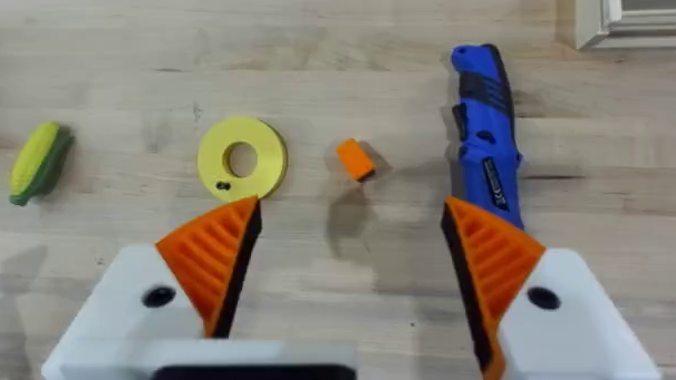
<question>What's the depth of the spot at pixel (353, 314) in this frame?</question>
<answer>42.0 centimeters</answer>
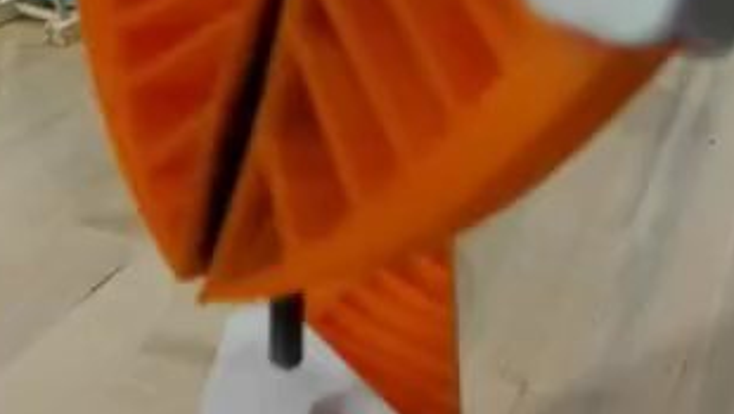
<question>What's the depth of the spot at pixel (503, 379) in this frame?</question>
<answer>37.8 centimeters</answer>
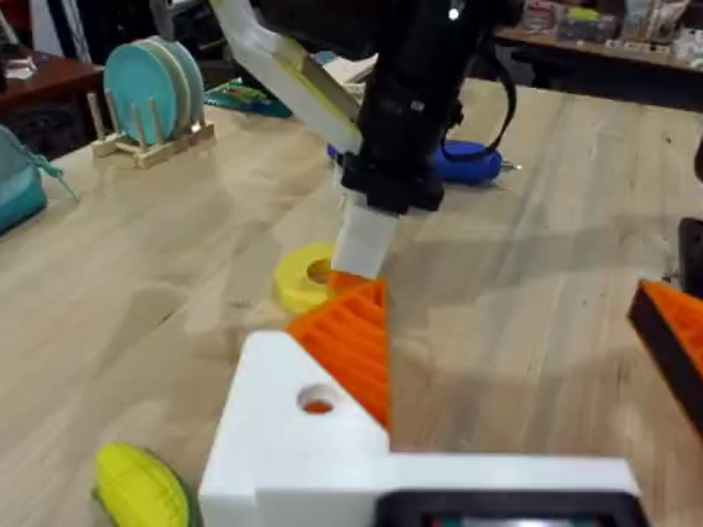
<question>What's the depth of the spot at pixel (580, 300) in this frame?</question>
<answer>44.4 centimeters</answer>
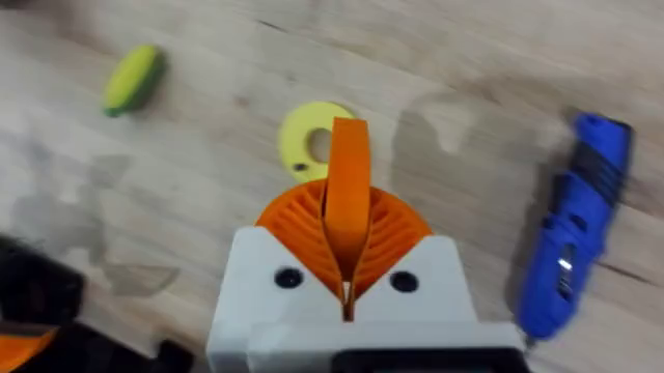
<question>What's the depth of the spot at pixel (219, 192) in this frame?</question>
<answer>44.0 centimeters</answer>
